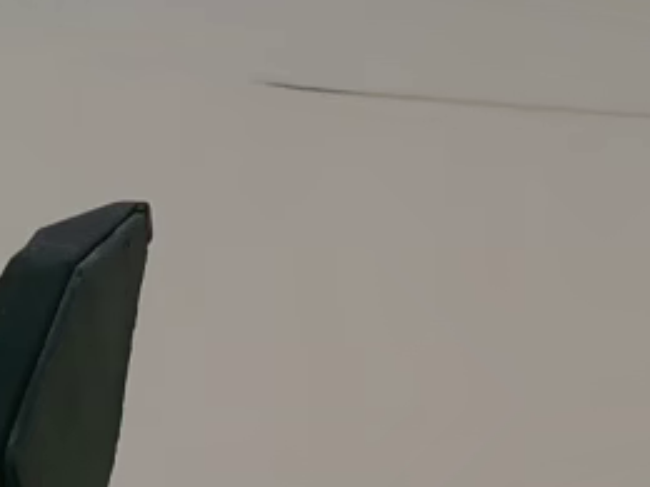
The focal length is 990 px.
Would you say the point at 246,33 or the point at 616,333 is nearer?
the point at 616,333

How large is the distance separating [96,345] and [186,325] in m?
0.187

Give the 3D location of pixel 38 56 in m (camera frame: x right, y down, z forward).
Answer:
(-0.133, -0.088, 0.460)

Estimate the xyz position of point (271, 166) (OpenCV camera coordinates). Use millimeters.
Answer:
(-20, -29, 367)

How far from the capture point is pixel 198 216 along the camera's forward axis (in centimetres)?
34.0

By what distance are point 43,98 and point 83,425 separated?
347mm

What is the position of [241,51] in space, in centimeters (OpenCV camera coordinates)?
(-3.9, -9.0, 45.7)

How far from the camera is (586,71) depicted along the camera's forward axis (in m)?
0.428

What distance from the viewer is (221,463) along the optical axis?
0.794 feet

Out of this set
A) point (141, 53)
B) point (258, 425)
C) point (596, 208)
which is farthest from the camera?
point (141, 53)

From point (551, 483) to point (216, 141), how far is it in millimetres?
203

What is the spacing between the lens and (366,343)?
28.0 centimetres

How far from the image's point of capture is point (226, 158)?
0.373 meters

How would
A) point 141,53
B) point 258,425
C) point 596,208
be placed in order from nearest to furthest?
point 258,425 → point 596,208 → point 141,53

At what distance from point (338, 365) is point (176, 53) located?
9.14 inches

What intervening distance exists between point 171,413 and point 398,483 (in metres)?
0.063

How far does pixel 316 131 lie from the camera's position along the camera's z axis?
389mm

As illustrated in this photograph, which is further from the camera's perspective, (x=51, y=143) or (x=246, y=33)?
(x=246, y=33)

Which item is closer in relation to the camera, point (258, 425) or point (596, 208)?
point (258, 425)

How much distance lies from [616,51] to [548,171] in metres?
0.120

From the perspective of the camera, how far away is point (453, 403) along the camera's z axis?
259mm

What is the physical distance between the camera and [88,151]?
0.379 metres

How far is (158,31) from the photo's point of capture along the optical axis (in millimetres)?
480
